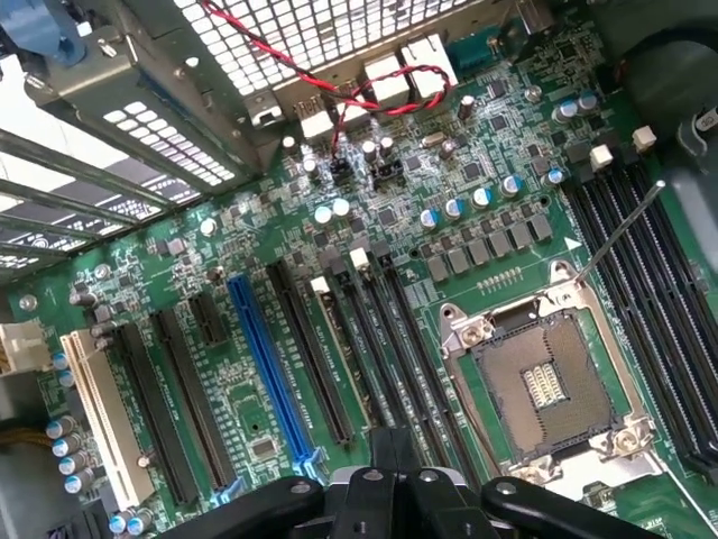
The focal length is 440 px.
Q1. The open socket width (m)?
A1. 0.050

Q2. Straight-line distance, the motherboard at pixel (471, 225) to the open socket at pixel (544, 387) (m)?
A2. 0.084

